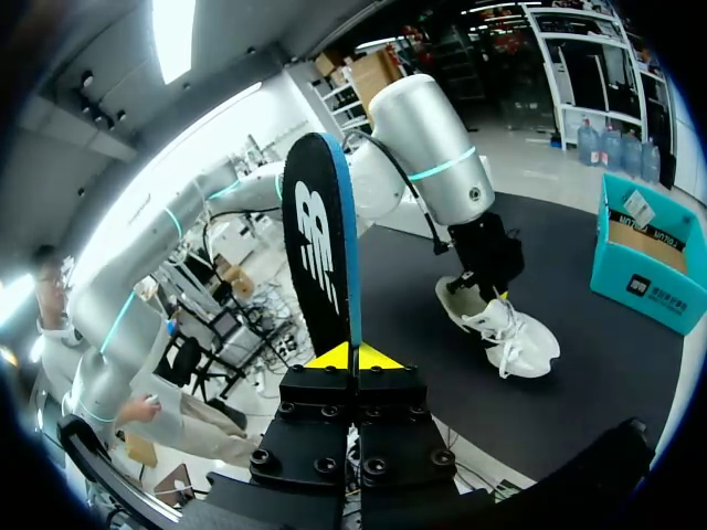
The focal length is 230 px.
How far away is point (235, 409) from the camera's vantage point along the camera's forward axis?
1514 millimetres

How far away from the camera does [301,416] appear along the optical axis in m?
0.068

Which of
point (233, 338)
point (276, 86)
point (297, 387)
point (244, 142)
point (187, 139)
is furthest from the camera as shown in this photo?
point (276, 86)

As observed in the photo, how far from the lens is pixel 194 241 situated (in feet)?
11.799

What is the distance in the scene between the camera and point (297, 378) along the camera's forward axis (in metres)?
0.079

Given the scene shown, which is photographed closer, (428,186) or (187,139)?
(428,186)

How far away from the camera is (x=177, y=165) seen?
3.154 m

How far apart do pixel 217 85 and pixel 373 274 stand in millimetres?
4869

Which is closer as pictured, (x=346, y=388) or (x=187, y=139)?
(x=346, y=388)

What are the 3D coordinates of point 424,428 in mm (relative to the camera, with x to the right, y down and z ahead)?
(23, 57, 61)

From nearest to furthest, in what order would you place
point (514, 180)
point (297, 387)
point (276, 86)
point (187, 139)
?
1. point (297, 387)
2. point (514, 180)
3. point (187, 139)
4. point (276, 86)

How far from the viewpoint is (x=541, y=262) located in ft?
1.493

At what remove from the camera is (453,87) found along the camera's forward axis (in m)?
3.089

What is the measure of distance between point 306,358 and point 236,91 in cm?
476.0

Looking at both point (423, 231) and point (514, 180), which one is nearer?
point (423, 231)

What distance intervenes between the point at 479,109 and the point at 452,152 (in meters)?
4.792

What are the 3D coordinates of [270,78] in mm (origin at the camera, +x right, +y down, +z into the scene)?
(-1762, -3748, 3519)

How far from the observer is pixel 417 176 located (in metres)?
0.262

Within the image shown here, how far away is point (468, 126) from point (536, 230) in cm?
375.7

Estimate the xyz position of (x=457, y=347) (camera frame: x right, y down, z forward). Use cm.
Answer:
(22.1, 18.7, 44.5)

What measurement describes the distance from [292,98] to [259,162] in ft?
12.282

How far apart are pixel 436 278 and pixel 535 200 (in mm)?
451

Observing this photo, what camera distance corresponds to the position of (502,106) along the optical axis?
2691 mm
